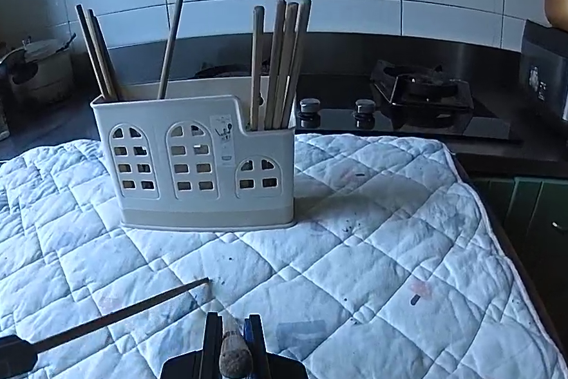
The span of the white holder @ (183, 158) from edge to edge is 187 mm.
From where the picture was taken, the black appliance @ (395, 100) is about 751 mm away.
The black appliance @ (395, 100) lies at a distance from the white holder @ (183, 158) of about 582 mm.
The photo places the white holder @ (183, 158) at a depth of 370 mm.
